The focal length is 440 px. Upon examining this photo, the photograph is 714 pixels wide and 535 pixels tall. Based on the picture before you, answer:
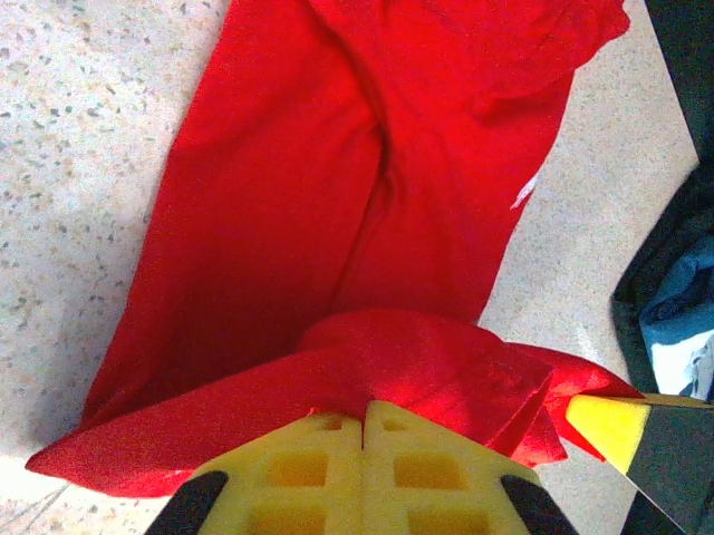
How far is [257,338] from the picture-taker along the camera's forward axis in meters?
0.23

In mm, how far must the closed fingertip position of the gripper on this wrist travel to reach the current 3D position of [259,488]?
36

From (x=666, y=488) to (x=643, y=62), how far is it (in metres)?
0.40

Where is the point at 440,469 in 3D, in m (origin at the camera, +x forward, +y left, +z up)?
(0.071, -0.014, -0.033)

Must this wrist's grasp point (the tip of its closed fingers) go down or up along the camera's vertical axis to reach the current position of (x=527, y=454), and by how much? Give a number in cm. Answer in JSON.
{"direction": "down", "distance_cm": 5.9}

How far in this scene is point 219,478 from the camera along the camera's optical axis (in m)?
0.06

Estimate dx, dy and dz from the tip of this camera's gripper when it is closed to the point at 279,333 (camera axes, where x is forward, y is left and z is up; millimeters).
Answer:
(139, 43, -1)

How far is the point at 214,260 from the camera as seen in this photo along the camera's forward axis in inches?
8.07

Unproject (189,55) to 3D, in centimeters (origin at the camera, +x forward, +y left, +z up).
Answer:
(18.4, 7.2, 9.0)

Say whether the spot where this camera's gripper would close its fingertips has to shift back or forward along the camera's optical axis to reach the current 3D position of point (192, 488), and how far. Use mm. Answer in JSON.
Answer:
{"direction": "back", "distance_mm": 34}

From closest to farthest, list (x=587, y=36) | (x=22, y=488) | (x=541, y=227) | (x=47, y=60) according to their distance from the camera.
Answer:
(x=47, y=60) < (x=22, y=488) < (x=587, y=36) < (x=541, y=227)

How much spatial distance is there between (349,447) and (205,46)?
183 millimetres

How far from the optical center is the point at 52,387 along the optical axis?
17.8 centimetres

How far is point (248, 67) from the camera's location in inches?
7.61

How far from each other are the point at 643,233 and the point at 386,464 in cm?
55.2

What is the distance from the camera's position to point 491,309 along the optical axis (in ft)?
1.15

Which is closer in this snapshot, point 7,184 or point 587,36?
point 7,184

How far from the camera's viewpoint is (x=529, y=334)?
395mm

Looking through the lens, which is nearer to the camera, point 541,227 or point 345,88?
point 345,88

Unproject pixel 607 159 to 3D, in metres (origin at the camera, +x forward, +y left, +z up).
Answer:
(0.418, -0.243, 0.104)

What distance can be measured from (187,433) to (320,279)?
107 millimetres

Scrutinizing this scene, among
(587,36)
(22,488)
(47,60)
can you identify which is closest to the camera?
(47,60)

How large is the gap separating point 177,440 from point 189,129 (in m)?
0.13

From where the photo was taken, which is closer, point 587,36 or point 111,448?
point 111,448

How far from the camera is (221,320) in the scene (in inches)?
8.37

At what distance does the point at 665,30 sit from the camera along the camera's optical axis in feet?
1.38

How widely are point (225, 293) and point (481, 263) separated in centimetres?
18.2
